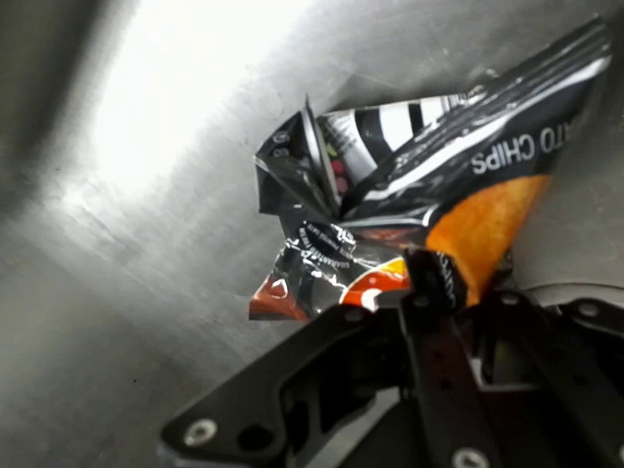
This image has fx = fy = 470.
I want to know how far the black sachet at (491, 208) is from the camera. 125 mm
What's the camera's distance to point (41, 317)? 253 mm
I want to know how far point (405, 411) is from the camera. 89 mm
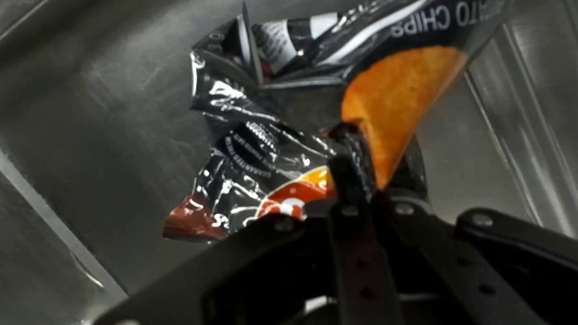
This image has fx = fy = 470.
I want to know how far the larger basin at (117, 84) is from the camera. 462 mm
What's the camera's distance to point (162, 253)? 504 mm
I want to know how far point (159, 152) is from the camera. 499 mm
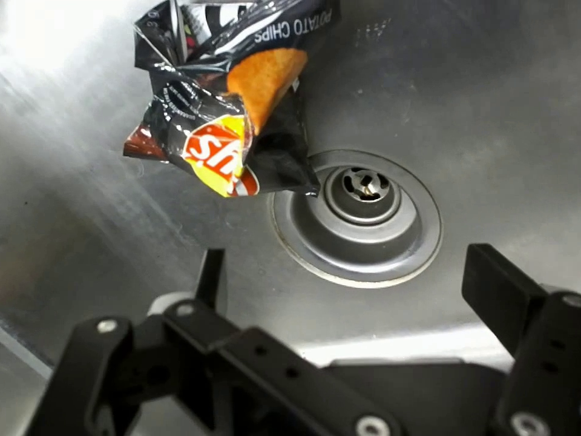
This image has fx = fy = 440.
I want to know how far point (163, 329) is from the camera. 111 mm
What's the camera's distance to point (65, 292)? 310 mm
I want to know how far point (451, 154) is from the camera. 251 mm
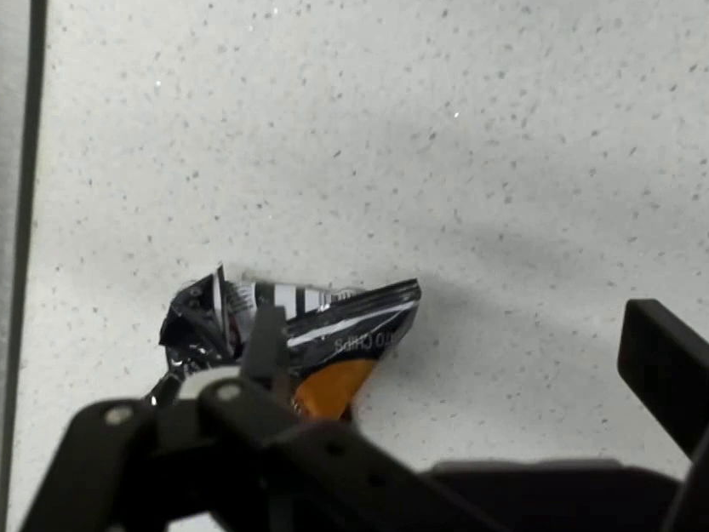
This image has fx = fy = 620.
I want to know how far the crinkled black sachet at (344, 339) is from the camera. 234 mm
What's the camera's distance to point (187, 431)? 111 mm
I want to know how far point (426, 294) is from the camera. 282 mm
